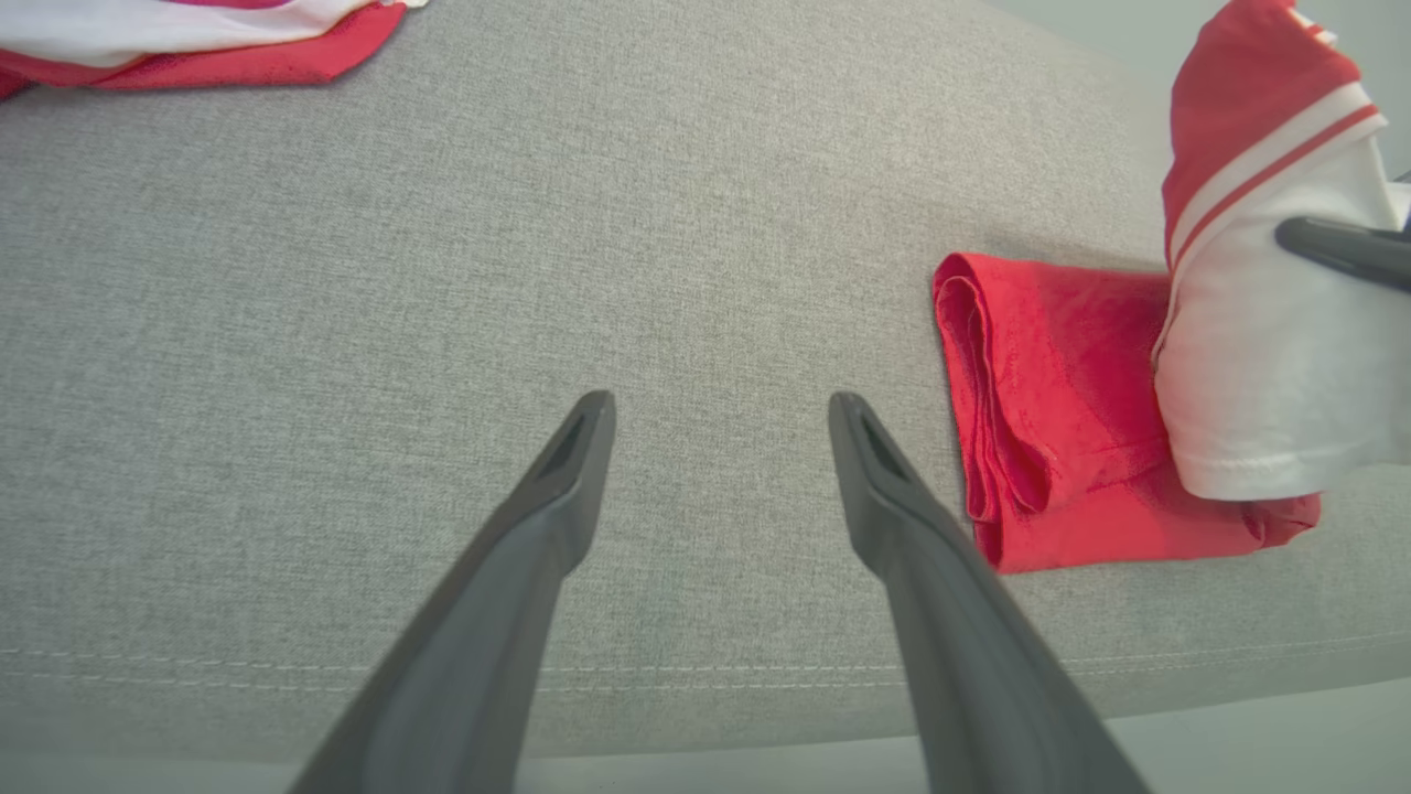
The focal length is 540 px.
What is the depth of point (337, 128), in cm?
19.5
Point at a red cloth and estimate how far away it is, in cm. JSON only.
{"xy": [1080, 500], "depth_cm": 22.3}
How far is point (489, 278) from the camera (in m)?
0.191
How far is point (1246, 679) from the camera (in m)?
0.253
